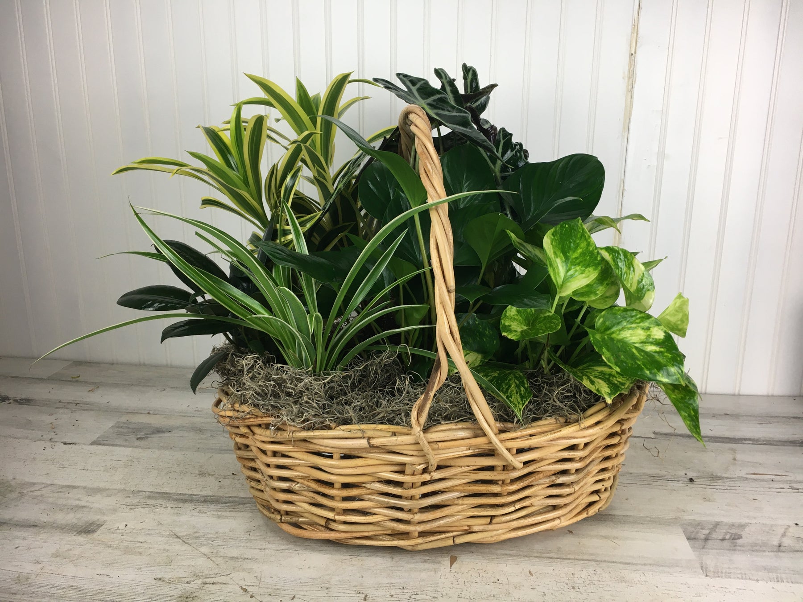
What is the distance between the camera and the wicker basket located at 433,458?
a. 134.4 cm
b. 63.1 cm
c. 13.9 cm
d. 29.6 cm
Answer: b
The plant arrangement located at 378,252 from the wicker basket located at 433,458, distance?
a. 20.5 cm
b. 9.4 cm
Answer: a
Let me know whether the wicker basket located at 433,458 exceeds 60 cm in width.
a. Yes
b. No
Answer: b
